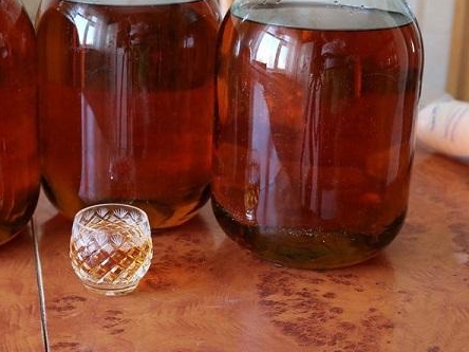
Please report the distance between the lens and the shot glass at pixel [111, 247].
=> 91.1 cm
Give me the range from the camera to the point at [29, 177].
=> 98.3 cm
Next, the distance between the large glass jar at pixel [317, 107] and the shot glass at pixel [111, 247].
=> 18.0 cm
